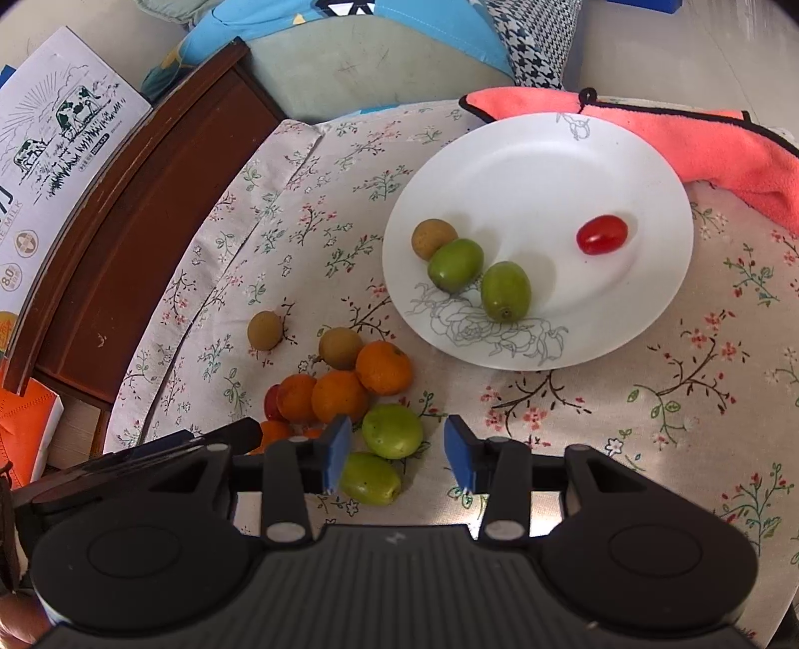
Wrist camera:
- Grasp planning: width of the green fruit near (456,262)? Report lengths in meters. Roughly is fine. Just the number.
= 0.03
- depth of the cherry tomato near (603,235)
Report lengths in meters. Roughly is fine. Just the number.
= 0.17
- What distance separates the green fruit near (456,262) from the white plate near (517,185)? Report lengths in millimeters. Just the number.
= 85
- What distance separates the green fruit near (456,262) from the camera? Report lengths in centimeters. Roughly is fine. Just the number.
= 20
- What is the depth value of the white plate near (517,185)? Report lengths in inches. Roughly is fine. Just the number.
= 9
